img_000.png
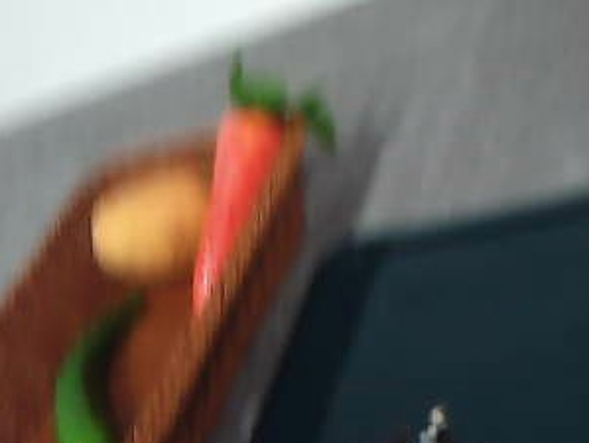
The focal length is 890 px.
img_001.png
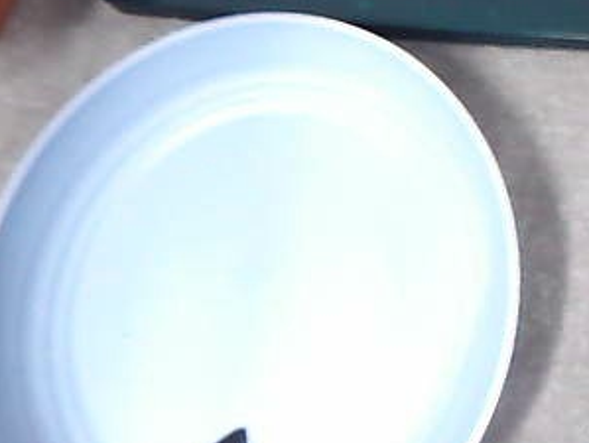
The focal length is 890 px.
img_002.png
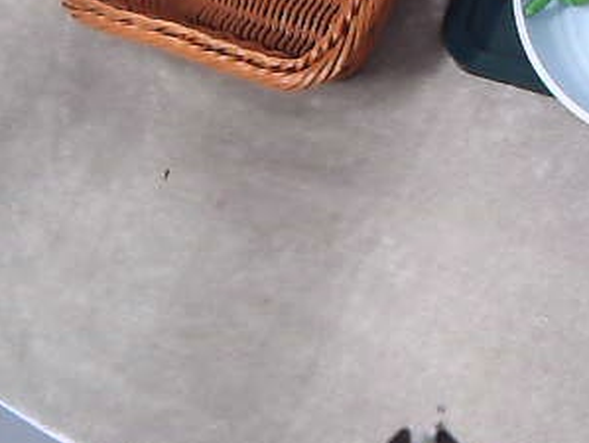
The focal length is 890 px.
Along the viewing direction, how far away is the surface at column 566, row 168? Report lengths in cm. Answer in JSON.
{"answer_cm": 39.6}
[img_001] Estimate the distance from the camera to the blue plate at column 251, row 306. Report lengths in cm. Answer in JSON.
{"answer_cm": 31.5}
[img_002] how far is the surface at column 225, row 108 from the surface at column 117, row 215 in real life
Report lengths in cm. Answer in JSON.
{"answer_cm": 8.5}
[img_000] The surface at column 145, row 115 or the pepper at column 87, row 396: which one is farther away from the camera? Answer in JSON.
{"answer": "surface at column 145, row 115"}
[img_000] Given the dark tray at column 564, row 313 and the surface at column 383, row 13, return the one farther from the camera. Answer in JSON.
{"answer": "surface at column 383, row 13"}
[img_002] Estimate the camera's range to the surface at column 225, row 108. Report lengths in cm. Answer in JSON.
{"answer_cm": 50.3}
